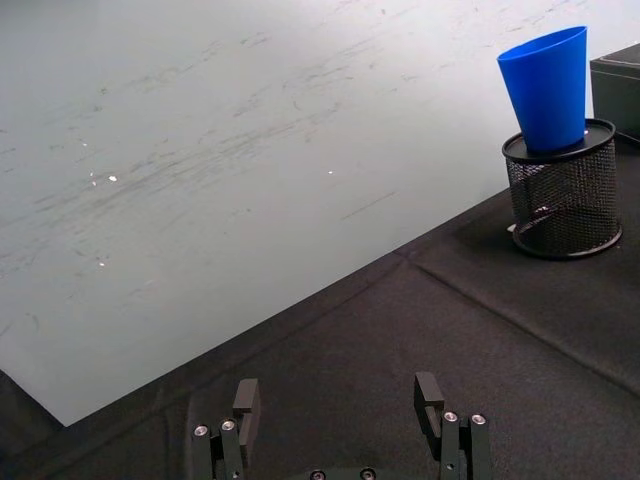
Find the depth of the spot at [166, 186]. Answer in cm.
around 63.0 cm
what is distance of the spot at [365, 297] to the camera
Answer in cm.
around 41.2 cm
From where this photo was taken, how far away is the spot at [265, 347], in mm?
around 401 mm
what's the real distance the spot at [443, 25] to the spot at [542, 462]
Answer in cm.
around 68.2 cm
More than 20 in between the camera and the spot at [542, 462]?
no
